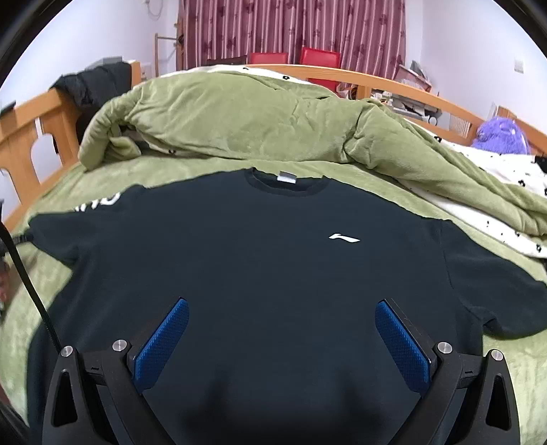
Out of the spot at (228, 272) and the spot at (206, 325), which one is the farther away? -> The spot at (228, 272)
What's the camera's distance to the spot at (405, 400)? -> 0.129 meters
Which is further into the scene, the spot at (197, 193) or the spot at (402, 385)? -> The spot at (197, 193)
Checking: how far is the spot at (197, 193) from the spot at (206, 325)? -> 0.258 meters
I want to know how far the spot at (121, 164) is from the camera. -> 0.584 meters
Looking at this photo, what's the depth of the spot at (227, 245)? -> 0.294 meters
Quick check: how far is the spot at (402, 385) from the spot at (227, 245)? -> 0.273 meters
